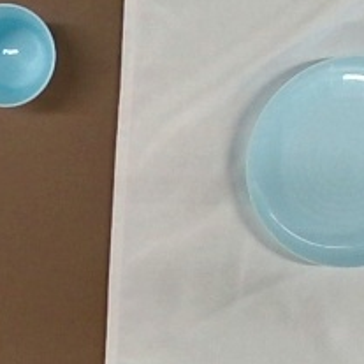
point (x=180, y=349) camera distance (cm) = 64
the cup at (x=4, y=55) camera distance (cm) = 58
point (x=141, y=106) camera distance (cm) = 60
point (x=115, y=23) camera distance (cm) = 59
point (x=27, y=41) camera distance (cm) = 57
